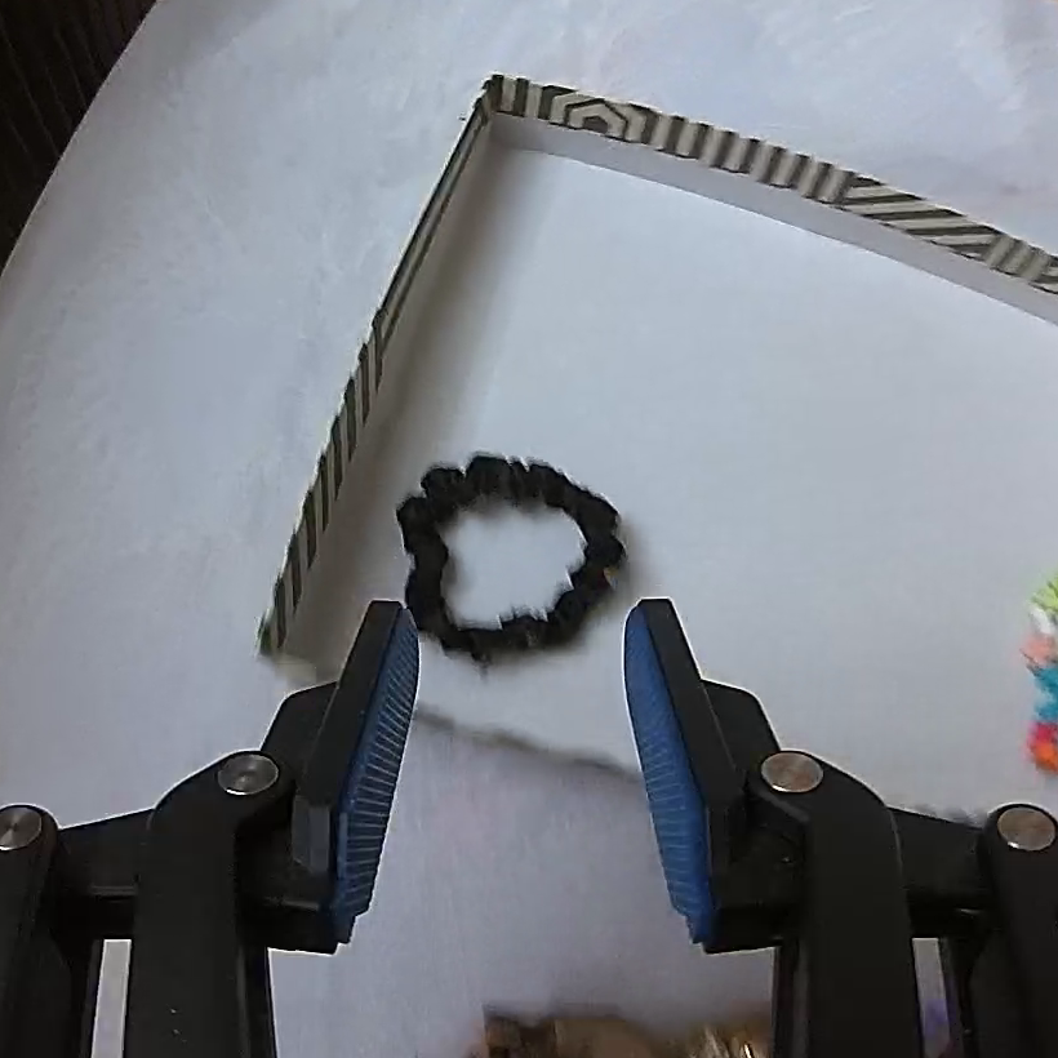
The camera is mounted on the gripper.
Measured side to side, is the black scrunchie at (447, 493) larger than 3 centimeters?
Yes
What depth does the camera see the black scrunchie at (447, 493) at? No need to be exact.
9 inches
